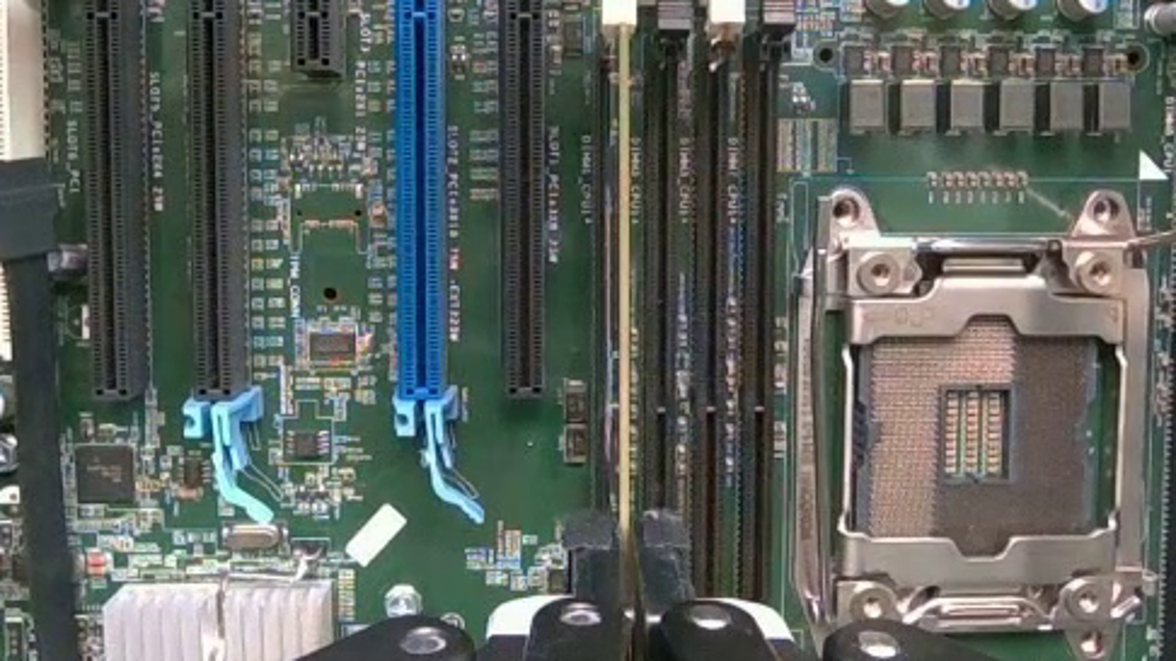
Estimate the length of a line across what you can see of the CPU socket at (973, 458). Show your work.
True span ≈ 8.4 cm
Endpoints: (973, 238), (973, 630)
Span in the image = 630 − 238 = 392 px
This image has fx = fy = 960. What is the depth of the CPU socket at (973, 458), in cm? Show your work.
Distance = focal length × true span / span in the image = 960 × 8.4 / 392 = 20.6 cm
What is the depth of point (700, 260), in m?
0.199
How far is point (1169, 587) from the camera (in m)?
0.207
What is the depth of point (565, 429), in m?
0.202
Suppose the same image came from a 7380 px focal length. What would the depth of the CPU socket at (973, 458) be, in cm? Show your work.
Distance = focal length × true span / span in the image = 7380 × 8.4 / 392 = 158.1 cm
